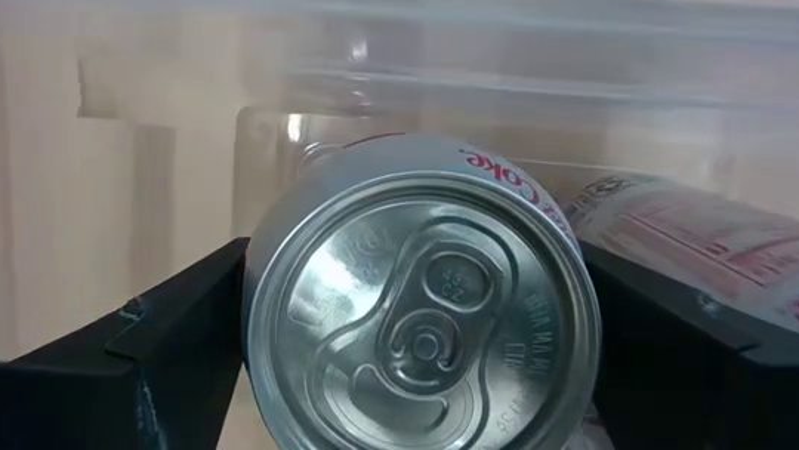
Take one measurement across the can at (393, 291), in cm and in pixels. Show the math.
Actual span ≈ 5.9 cm
Opposite edges: (244, 291), (592, 291)
Apparent span = 592 - 244 = 348 px
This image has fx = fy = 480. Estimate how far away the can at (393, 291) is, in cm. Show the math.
Depth = focal length × actual span / apparent span = 480 × 5.9 / 348 = 8.1 cm
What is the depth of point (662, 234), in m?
0.12
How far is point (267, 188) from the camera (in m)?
0.21
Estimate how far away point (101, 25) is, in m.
0.20
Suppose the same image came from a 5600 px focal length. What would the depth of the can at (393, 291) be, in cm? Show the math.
Depth = focal length × actual span / apparent span = 5600 × 5.9 / 348 = 94.9 cm
